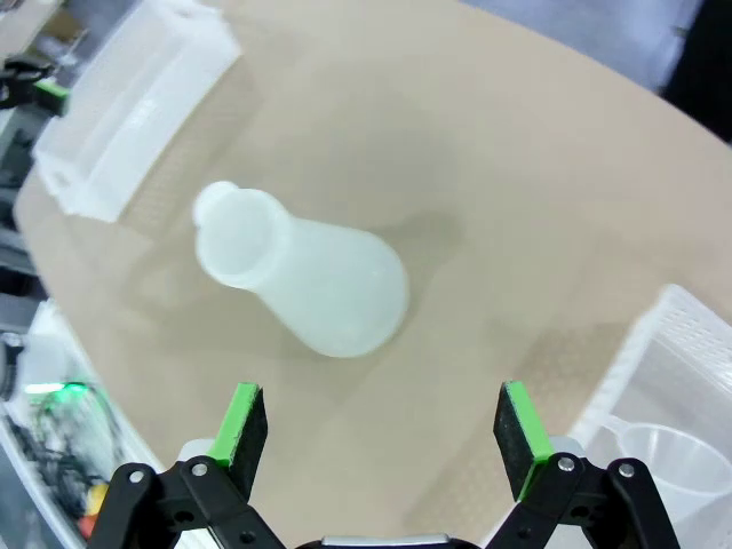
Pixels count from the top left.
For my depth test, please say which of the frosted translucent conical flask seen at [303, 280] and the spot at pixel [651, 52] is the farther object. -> spot at pixel [651, 52]
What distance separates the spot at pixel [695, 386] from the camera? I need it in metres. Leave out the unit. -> 0.249
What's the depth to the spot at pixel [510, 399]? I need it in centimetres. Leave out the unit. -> 12.8
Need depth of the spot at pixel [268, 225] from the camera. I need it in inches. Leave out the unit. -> 7.3
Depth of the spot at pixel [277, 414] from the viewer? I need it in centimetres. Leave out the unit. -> 34.3
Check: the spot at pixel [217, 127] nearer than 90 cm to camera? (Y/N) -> Y
